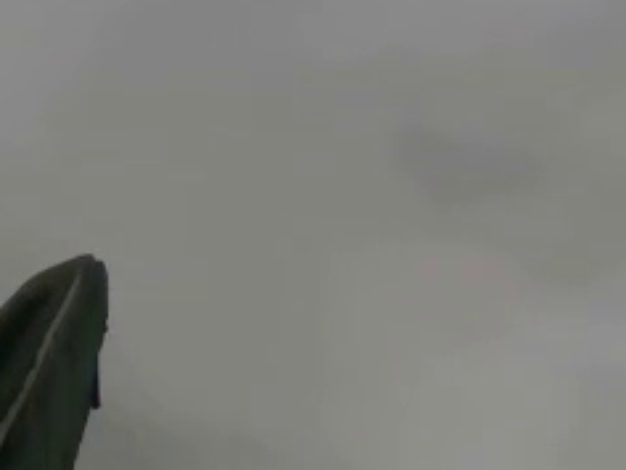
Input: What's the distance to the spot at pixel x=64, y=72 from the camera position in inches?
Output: approximately 10.1 inches
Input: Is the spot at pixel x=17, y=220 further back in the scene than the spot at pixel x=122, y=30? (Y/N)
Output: Y
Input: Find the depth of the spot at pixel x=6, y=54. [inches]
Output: approximately 10.2 inches
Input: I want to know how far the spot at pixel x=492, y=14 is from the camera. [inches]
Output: approximately 7.5 inches
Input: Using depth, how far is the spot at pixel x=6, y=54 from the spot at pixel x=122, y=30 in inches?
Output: approximately 1.7 inches
